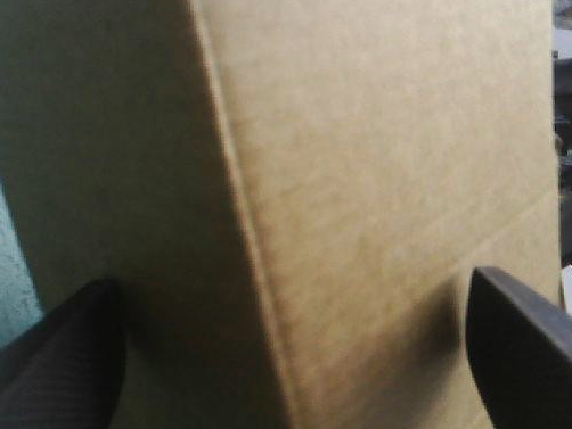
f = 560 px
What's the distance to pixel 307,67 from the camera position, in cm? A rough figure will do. About 9 centimeters.
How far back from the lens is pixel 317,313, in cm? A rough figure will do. I'd estimate 10 centimeters.
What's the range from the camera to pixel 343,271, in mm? Approximately 105 millimeters.
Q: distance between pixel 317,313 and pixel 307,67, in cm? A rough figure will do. Looks like 4 centimeters.
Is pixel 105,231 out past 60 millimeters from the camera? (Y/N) Y
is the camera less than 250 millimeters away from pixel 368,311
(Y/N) Y
